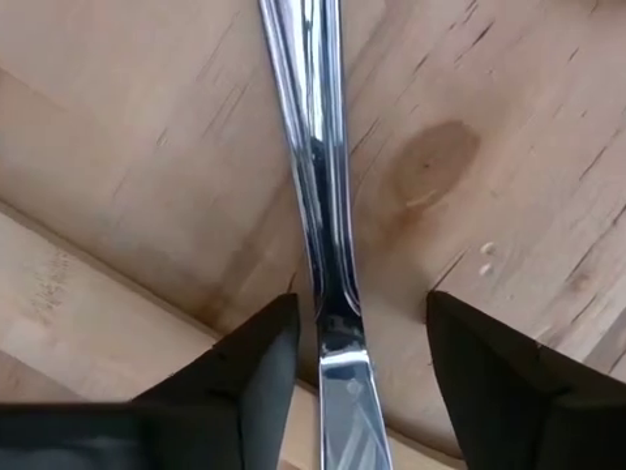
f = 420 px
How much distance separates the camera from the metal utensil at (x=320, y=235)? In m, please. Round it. approximately 0.10 m
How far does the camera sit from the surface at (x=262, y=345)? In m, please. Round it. approximately 0.08 m
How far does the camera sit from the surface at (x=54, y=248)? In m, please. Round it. approximately 0.10 m
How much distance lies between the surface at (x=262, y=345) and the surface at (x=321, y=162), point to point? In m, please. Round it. approximately 0.04 m
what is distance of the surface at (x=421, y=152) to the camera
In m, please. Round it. approximately 0.10 m
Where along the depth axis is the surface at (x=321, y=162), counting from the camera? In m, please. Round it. approximately 0.09 m
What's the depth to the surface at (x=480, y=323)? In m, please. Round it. approximately 0.08 m
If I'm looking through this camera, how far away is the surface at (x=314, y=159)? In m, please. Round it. approximately 0.09 m
